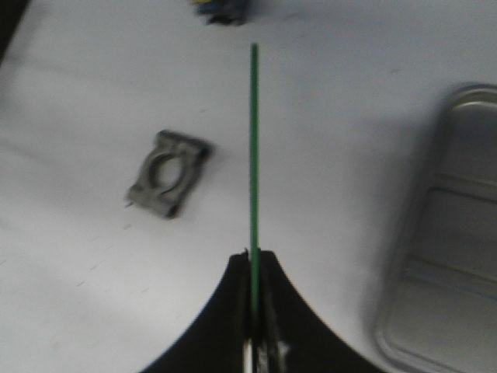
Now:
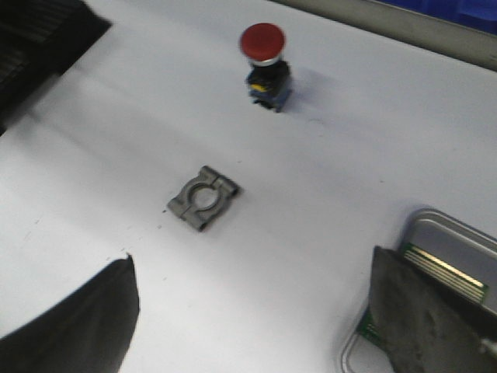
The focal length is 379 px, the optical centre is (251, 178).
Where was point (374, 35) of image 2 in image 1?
out of view
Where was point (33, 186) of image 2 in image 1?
out of view
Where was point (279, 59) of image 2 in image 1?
out of view
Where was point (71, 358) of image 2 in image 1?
on the gripper
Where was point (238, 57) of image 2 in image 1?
out of view
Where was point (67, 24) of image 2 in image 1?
out of view
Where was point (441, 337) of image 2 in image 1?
on the gripper
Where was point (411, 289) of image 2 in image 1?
on the gripper
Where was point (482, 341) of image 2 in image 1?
on the gripper
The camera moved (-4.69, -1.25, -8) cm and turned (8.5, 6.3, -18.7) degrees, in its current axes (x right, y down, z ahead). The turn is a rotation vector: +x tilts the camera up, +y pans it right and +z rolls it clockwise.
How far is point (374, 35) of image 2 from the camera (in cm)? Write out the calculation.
Same point in image 1: out of view, so can't triangulate
Depth by eye ≈ 38.1 cm
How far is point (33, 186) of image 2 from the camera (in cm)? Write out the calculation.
Same point in image 1: out of view, so can't triangulate
Depth by eye ≈ 36.9 cm
